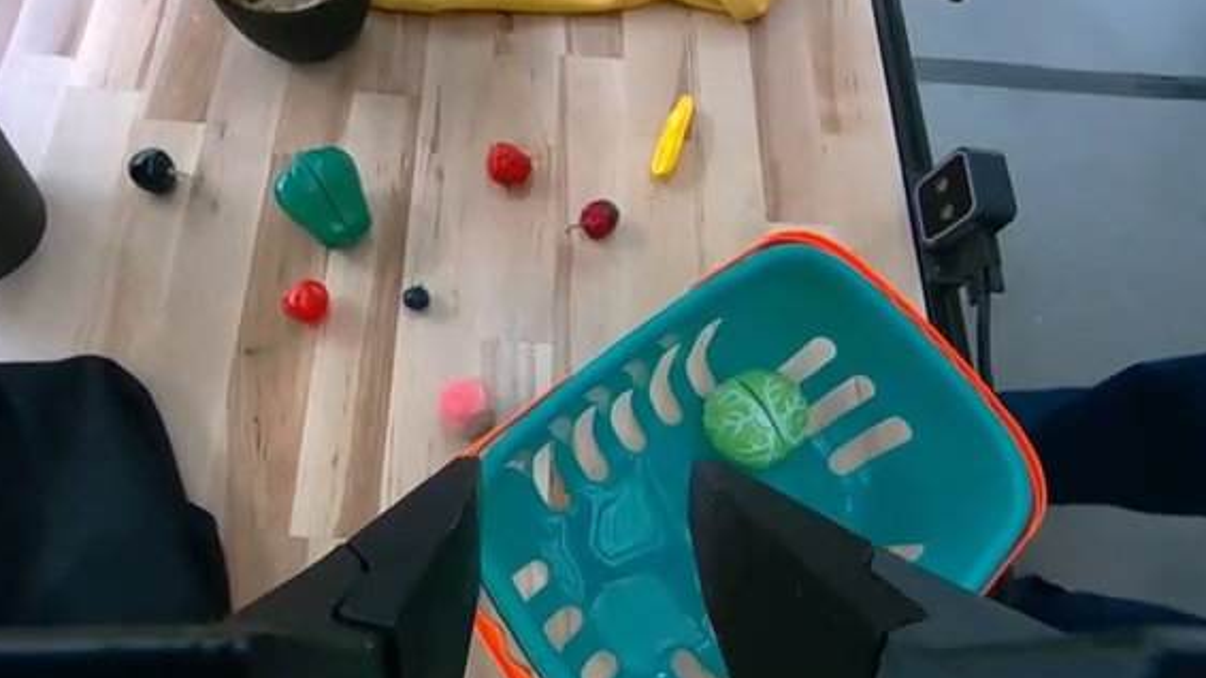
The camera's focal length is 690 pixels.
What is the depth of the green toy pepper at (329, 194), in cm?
35.9
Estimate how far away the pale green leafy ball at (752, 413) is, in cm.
35.2
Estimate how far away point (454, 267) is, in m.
0.408
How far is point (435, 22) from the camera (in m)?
0.468
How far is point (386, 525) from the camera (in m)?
0.079
